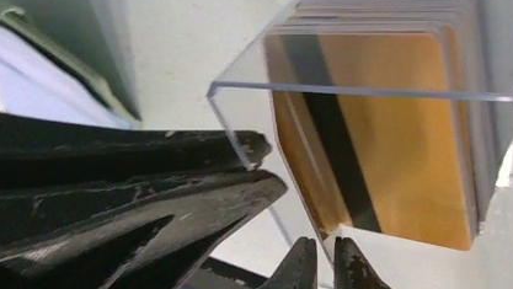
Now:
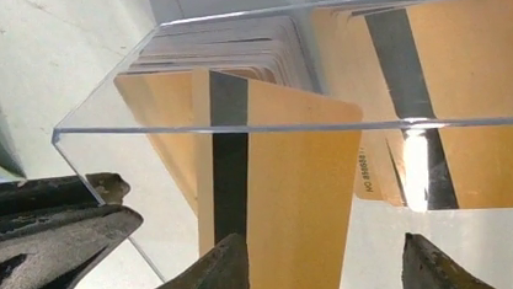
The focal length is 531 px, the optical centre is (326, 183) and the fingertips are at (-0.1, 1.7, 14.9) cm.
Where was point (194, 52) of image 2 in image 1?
[364, 6]
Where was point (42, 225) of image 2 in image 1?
[194, 187]
